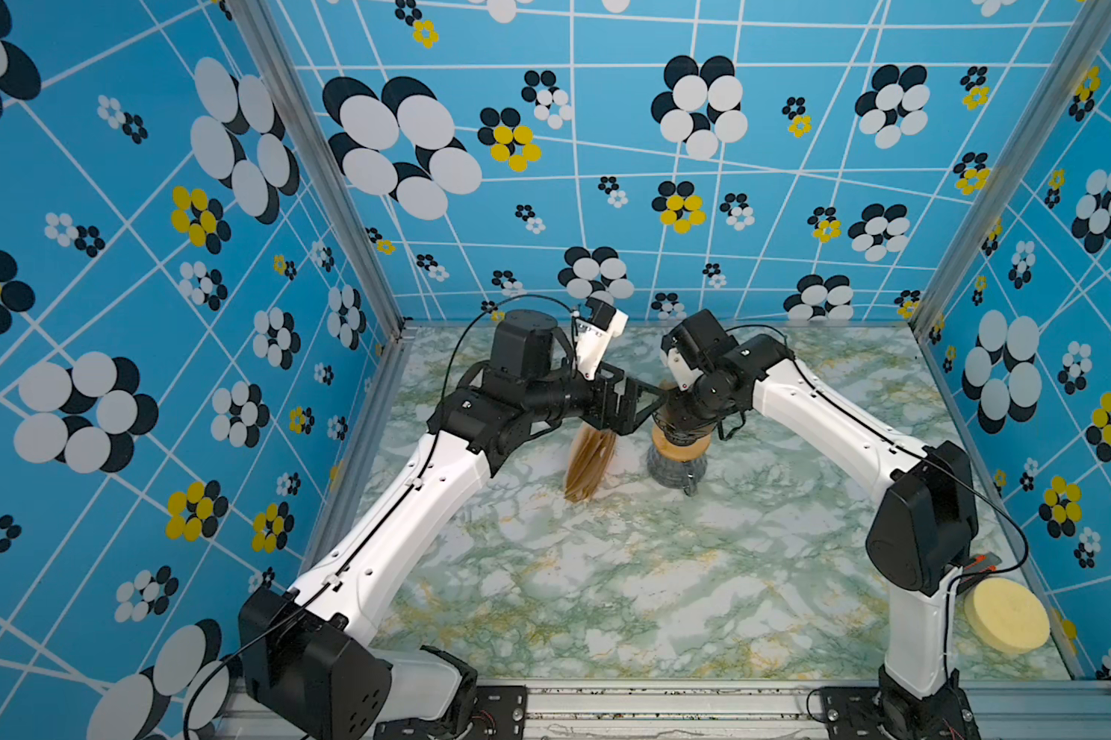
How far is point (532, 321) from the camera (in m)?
0.581
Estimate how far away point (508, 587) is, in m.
0.870
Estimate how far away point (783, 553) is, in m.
0.903
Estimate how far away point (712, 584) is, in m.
0.871
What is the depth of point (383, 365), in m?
1.226
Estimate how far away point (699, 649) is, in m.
0.812
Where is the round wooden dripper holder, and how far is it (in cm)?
(681, 453), 90.4 cm
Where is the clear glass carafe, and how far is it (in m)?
(687, 475), 0.901 m
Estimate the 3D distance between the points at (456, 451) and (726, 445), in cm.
63.4
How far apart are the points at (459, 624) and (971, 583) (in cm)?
79.0
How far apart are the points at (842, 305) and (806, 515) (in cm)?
51.8
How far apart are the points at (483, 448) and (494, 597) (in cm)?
45.4
